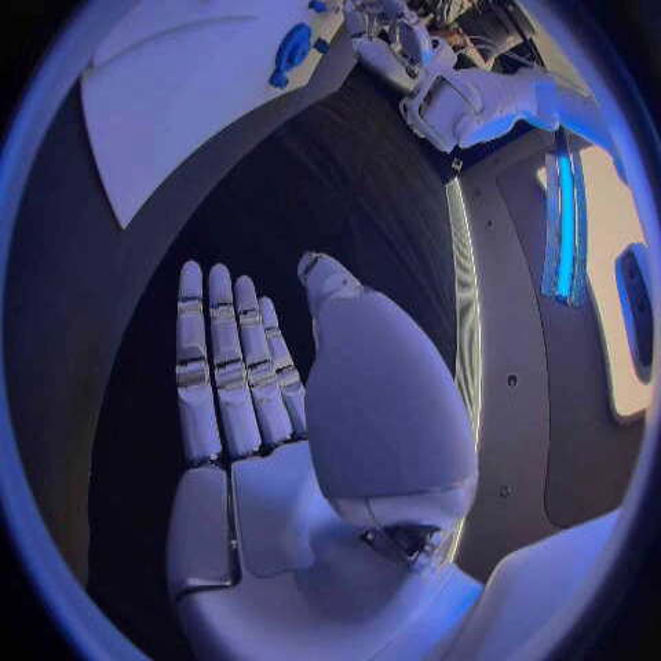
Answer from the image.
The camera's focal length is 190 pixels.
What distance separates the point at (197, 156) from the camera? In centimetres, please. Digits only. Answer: 14.1
